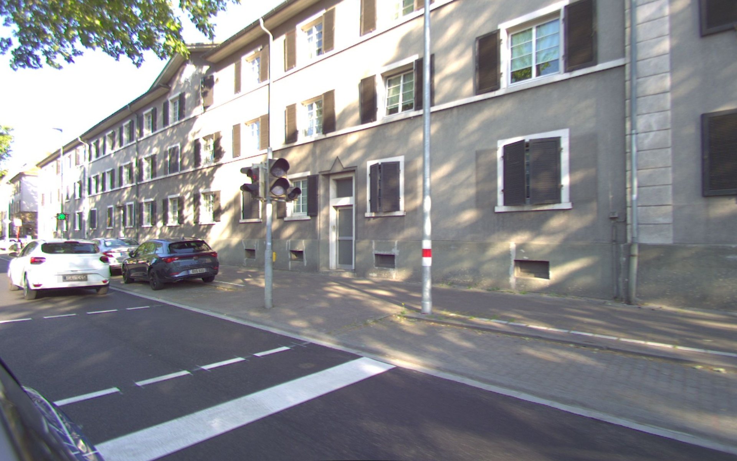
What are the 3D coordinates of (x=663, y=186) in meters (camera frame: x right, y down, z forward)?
(5.62, -0.78, 7.16)

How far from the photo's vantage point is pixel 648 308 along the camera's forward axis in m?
7.03

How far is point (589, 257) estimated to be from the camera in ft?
26.4

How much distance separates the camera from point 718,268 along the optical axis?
21.8ft

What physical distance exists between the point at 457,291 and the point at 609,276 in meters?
3.15

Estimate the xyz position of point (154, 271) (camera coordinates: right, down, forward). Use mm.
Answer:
(-5912, 1165, 10840)

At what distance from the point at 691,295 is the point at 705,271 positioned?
46 centimetres

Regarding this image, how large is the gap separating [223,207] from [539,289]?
14430mm

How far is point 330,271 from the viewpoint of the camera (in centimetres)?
1340

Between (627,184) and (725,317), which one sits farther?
(627,184)

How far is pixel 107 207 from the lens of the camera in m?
29.5

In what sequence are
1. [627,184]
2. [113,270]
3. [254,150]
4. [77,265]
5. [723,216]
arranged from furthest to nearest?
[254,150]
[113,270]
[77,265]
[627,184]
[723,216]

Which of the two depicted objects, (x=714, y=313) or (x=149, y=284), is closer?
(x=714, y=313)

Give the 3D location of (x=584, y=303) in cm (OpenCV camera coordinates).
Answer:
(429, 141, 744)

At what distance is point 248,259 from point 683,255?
14.6 m

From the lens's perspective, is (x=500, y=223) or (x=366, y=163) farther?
(x=366, y=163)

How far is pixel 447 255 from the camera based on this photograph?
33.5ft

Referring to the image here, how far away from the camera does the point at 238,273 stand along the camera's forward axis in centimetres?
1509

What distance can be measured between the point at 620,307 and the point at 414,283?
5001 millimetres

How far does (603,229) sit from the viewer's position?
26.0 feet

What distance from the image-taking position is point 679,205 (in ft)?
23.0

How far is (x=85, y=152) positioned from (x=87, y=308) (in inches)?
1258

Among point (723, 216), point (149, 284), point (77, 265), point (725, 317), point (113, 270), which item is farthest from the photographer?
point (149, 284)
